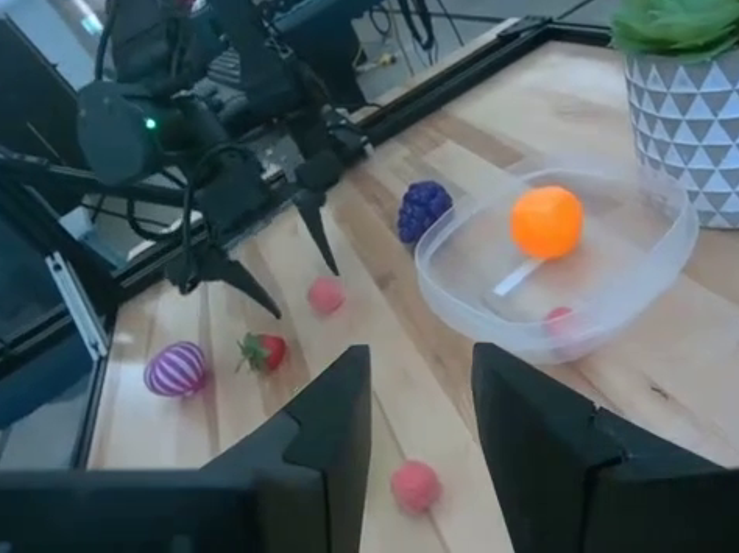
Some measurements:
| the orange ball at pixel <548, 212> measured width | 5 centimetres |
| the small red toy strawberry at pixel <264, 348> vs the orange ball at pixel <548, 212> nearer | the orange ball |
